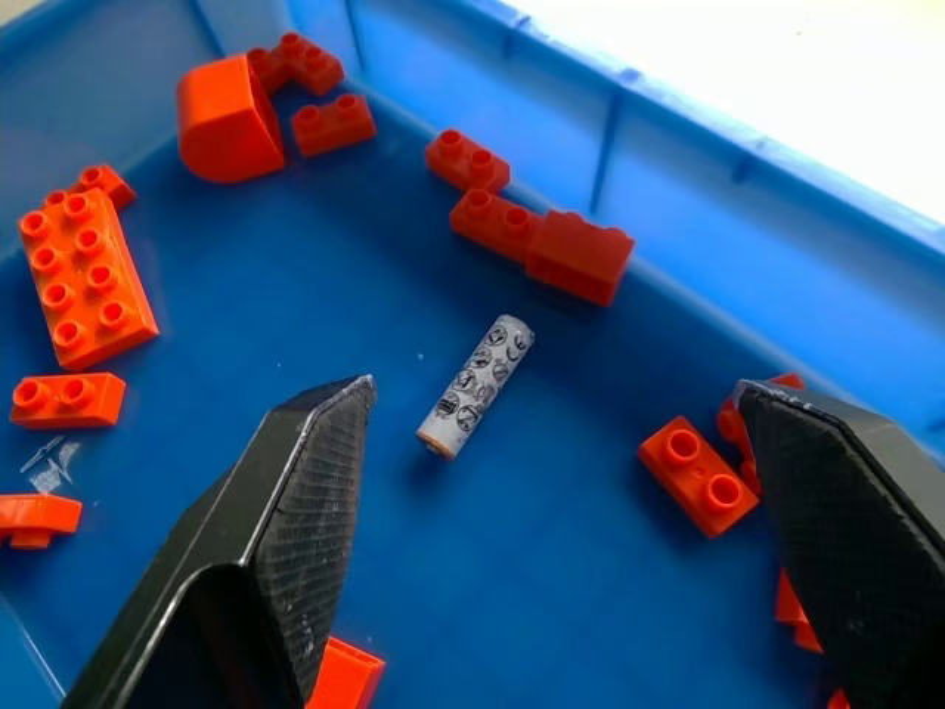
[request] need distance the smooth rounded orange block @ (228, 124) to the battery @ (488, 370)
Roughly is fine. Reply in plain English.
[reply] From the smooth rounded orange block @ (228, 124) to the battery @ (488, 370) it is 13 cm.
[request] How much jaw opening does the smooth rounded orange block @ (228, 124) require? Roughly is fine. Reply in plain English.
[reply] Width-wise, the smooth rounded orange block @ (228, 124) comes in at 4 cm.
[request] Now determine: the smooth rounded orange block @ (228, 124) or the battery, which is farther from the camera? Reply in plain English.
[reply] In this photo, of the smooth rounded orange block @ (228, 124) and the battery, the more distant one is the smooth rounded orange block.
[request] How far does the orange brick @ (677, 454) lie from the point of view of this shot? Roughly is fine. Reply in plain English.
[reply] The distance from the camera to the orange brick @ (677, 454) comes out to 15 cm.
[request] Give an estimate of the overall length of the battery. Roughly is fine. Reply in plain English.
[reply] The longest measurement of the battery is around 5 cm.
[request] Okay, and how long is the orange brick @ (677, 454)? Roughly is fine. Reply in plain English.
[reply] At full length, the orange brick @ (677, 454) measures close to 3 cm.
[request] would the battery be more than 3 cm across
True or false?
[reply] False
